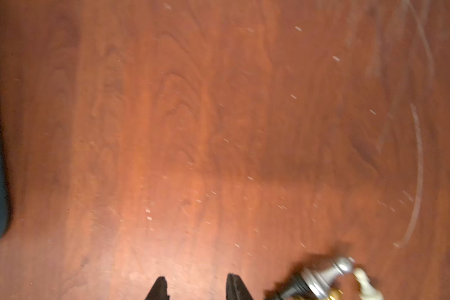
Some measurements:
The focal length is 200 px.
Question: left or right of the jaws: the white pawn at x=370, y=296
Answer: right

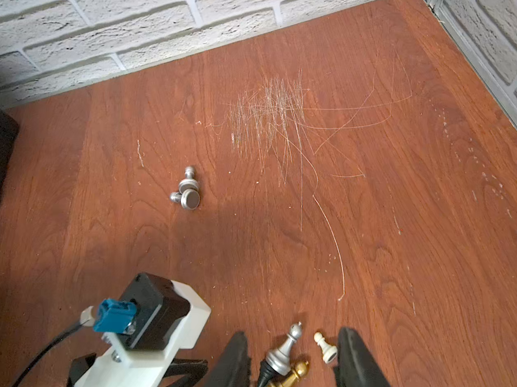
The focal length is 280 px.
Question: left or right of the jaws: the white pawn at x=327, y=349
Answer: right

